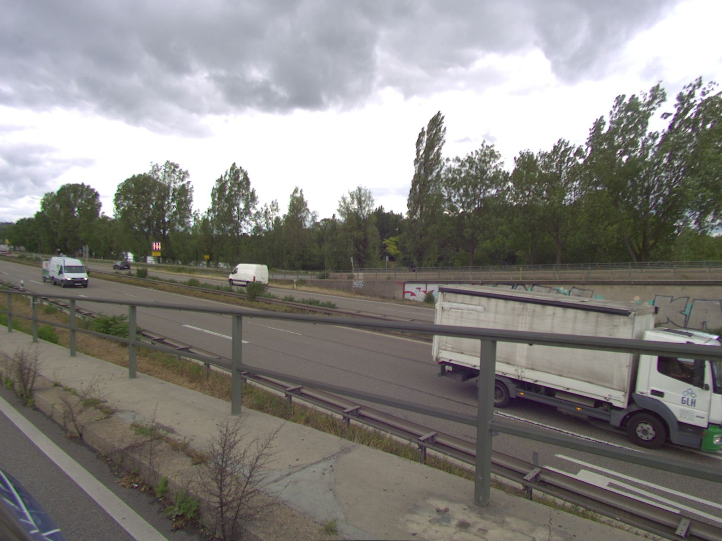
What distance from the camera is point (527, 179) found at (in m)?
39.5

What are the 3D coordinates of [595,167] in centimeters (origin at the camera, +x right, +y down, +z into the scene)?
(2077, -893, 3939)

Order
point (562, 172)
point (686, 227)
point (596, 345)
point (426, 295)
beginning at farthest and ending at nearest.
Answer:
1. point (562, 172)
2. point (686, 227)
3. point (426, 295)
4. point (596, 345)

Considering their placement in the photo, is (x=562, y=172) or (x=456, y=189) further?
(x=456, y=189)

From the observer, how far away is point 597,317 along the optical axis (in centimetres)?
1262

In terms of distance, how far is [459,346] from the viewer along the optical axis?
1307cm

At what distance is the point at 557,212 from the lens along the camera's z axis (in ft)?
117

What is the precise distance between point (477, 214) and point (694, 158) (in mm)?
18268

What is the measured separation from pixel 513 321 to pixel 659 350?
10.9 ft

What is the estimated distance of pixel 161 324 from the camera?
80.4 feet

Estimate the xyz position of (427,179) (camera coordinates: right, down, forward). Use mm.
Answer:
(8218, -10969, 55804)

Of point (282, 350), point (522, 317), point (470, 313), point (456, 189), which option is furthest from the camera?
point (456, 189)

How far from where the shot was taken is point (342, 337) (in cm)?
2251

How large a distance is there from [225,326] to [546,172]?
33485 millimetres

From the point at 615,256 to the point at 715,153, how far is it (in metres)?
12.7

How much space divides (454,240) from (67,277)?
3874cm

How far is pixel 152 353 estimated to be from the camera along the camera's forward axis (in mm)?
16351

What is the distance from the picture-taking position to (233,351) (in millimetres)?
18340

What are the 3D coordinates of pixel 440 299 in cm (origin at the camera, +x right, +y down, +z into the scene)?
(241, 85, 1356)

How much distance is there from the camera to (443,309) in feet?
44.2

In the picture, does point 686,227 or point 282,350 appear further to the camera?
point 686,227

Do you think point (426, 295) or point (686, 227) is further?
point (686, 227)

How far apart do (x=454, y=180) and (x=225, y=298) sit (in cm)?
2588
